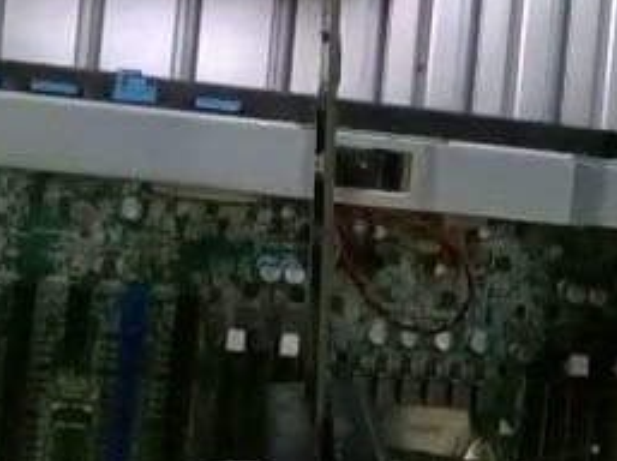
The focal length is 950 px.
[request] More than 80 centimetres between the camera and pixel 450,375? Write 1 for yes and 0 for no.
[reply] 0
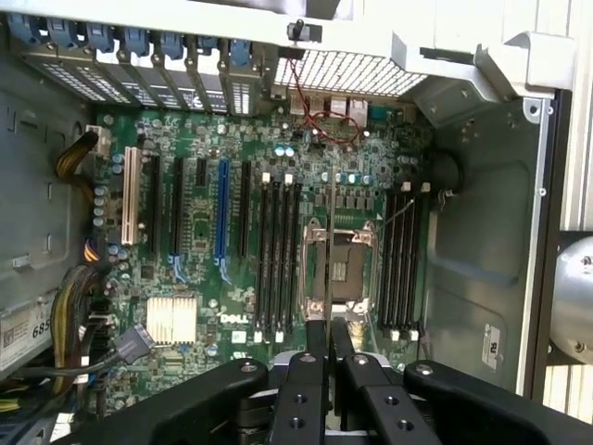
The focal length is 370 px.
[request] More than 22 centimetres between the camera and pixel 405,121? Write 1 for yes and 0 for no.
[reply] 1
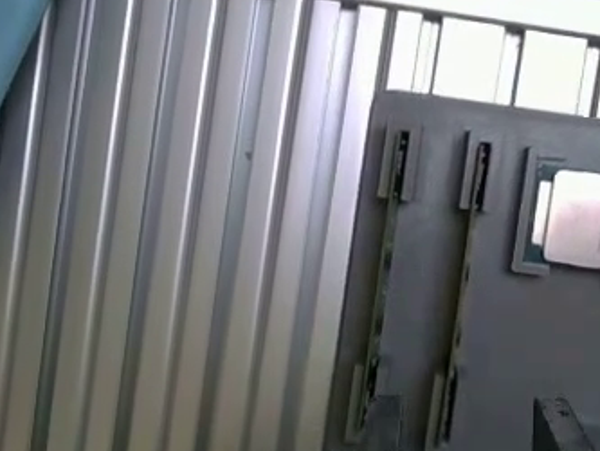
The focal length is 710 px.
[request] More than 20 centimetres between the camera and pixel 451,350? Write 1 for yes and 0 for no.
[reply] 1
